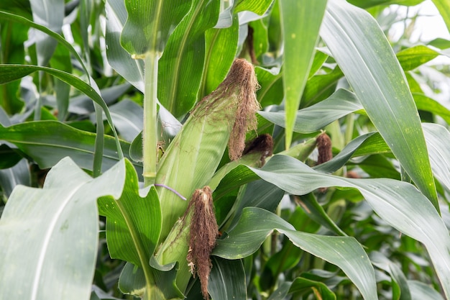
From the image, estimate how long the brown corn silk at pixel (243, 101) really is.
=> The estimated length of the brown corn silk at pixel (243, 101) is 0.120 m.
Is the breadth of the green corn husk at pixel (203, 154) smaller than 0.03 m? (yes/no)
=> no
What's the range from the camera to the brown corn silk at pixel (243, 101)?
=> From the viewpoint of this photo, the brown corn silk at pixel (243, 101) is 0.806 m away.
